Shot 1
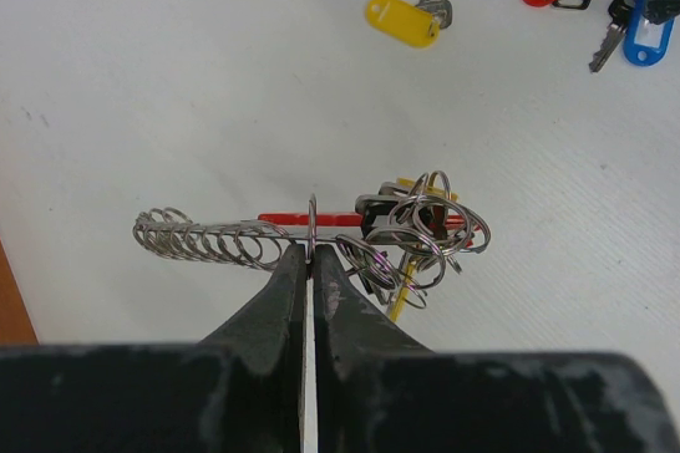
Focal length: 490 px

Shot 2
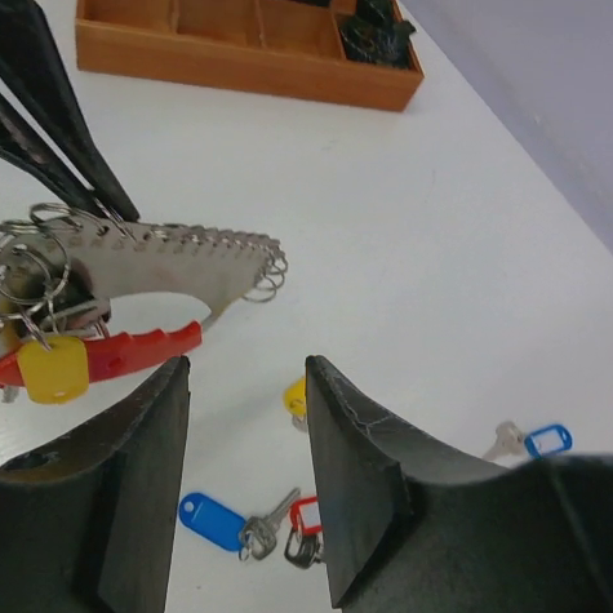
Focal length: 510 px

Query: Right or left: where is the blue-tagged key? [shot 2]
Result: Left
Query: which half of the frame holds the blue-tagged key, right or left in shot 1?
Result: Right
